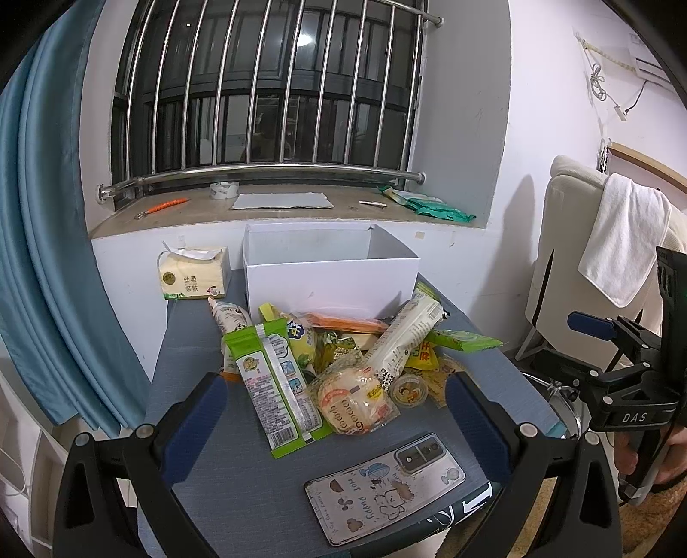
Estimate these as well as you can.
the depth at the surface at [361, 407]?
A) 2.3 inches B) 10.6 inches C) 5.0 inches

B) 10.6 inches

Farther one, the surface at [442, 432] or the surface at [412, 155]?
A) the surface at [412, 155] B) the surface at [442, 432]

A) the surface at [412, 155]

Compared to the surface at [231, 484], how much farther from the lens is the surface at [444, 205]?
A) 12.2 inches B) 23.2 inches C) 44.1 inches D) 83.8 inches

B) 23.2 inches

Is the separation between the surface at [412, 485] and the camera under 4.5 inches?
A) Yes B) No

B) No

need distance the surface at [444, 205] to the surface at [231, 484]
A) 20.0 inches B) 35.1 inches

B) 35.1 inches

